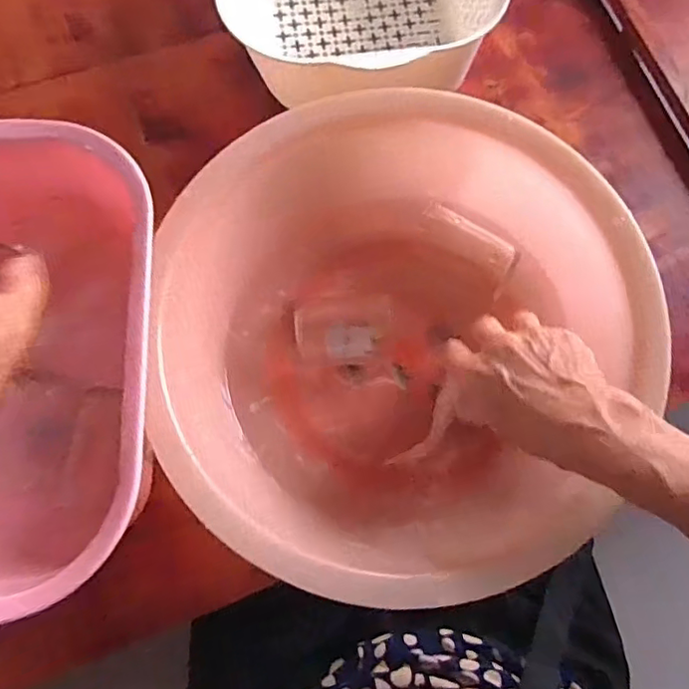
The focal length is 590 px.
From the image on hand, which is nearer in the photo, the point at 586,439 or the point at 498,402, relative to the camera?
the point at 586,439

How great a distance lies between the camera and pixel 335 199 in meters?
0.451

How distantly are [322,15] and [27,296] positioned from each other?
39.5cm

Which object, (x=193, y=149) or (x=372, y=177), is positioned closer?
(x=372, y=177)

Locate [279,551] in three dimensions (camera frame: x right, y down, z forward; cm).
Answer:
(-3.5, 11.7, 33.8)

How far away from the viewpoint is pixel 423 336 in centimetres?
47.2

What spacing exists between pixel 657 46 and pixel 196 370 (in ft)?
1.606

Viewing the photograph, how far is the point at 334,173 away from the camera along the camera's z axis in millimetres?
437

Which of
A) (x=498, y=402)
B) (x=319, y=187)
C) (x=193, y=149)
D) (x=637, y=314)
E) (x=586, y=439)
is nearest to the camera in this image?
(x=586, y=439)

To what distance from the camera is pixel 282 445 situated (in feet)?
1.475

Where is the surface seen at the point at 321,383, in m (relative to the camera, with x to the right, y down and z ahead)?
(-0.015, 0.031, 0.458)

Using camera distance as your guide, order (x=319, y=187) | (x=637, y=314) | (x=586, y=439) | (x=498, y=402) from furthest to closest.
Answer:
(x=319, y=187) > (x=637, y=314) > (x=498, y=402) > (x=586, y=439)

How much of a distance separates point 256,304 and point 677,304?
13.77 inches

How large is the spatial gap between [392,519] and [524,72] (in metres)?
0.418

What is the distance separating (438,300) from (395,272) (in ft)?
0.135

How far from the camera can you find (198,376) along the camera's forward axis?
0.404 m

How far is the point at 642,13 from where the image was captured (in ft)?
1.682

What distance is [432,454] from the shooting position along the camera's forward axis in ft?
1.433

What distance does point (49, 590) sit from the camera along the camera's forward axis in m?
0.326

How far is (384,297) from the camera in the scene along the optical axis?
1.561 ft

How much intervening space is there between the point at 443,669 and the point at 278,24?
0.566 metres

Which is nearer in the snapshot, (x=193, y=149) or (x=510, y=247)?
(x=510, y=247)

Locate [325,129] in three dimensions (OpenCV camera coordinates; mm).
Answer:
(-11, -148, 414)
